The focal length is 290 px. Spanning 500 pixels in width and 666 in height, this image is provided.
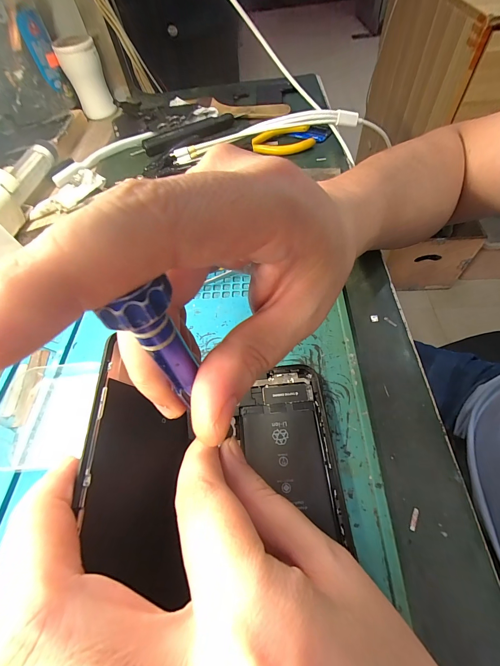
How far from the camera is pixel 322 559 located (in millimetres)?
98

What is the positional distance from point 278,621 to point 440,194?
27.8 centimetres

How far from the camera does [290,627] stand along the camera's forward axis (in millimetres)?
67

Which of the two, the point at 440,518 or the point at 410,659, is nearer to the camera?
the point at 410,659

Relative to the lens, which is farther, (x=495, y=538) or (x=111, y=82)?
(x=111, y=82)

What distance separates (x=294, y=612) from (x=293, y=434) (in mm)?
98

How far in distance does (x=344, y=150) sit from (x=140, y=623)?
0.403 m

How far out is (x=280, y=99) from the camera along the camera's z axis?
43.2cm

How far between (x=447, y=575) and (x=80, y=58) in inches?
24.56

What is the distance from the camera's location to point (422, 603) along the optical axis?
0.422 feet

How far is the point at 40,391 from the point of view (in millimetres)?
194

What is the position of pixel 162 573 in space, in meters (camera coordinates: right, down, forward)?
(-0.033, 0.090, 0.108)

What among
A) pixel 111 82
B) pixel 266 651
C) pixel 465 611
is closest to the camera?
pixel 266 651

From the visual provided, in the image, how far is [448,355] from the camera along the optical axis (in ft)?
1.436

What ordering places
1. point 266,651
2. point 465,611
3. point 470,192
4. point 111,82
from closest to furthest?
point 266,651 → point 465,611 → point 470,192 → point 111,82

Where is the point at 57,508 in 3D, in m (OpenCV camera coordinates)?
(-0.058, 0.053, 0.087)

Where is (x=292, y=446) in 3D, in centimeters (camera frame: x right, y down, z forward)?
(2.4, 6.4, 16.2)

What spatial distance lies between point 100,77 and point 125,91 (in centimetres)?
3.9

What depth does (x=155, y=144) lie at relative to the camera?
358mm

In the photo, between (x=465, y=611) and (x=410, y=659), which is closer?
(x=410, y=659)

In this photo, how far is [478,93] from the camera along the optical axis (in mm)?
547

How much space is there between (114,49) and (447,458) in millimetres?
624

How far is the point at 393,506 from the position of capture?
0.148 metres
